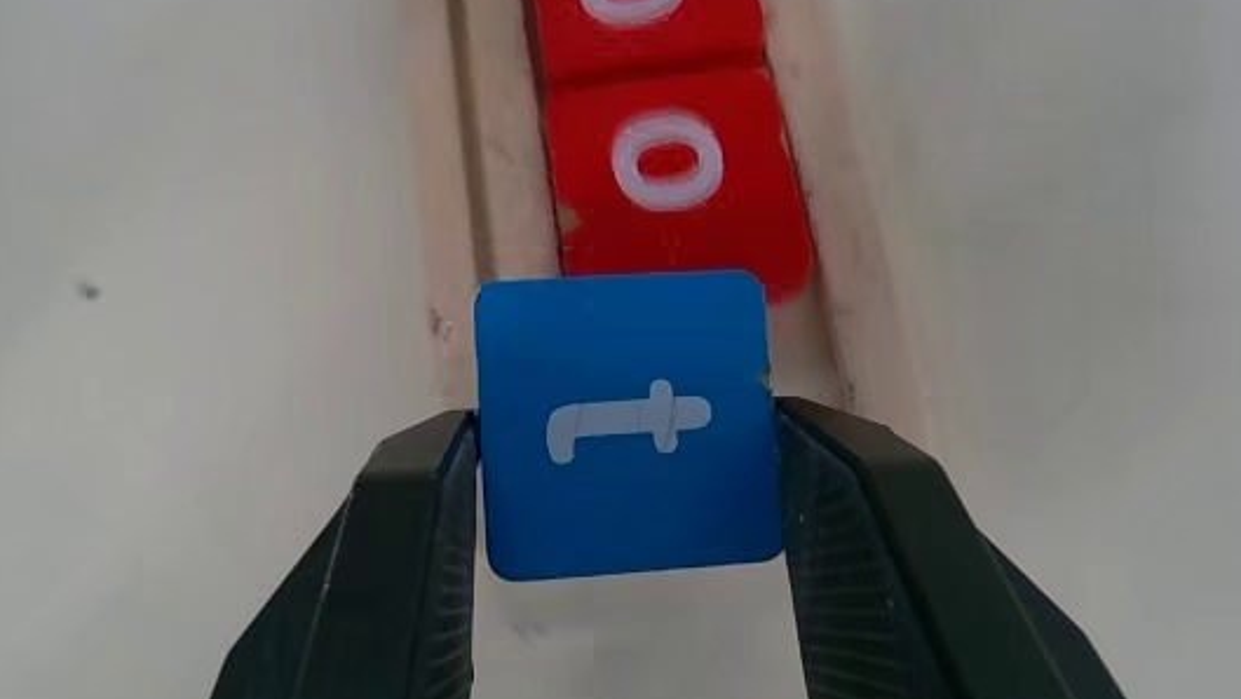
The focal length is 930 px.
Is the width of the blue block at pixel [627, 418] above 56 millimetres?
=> No
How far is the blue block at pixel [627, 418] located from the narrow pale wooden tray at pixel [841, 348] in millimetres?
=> 39 millimetres
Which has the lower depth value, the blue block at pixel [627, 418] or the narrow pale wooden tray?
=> The blue block
